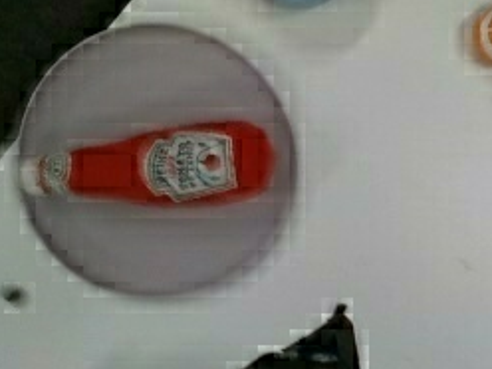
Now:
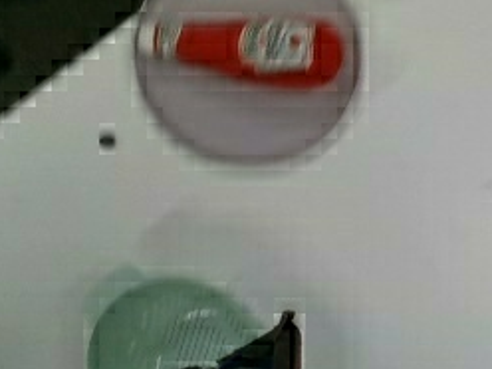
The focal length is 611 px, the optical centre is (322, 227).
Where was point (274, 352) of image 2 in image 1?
on the gripper
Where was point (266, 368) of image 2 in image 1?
on the gripper
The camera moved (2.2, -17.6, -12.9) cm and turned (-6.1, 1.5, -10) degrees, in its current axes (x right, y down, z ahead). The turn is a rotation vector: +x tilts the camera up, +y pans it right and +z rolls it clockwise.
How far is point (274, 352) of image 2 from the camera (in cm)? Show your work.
Match in image 1: it moves with the camera, so can't triangulate
Depth by eye ≈ 13.2 cm
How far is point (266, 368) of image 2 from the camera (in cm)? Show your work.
Match in image 1: it moves with the camera, so can't triangulate
Depth by eye ≈ 12.5 cm
